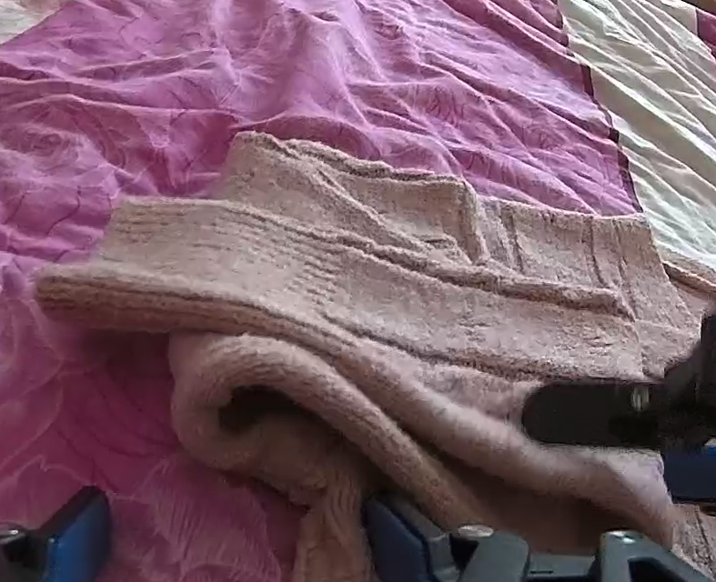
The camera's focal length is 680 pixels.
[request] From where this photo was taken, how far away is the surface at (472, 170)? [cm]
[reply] Close to 38.0 cm.
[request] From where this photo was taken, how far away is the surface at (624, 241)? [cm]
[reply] Close to 35.1 cm.
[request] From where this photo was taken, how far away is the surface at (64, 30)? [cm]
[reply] Close to 36.7 cm.
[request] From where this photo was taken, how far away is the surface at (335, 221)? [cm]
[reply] Close to 24.7 cm.
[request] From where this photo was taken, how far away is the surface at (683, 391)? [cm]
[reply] Close to 13.3 cm.
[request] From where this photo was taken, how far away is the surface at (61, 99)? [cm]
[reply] Close to 28.3 cm.
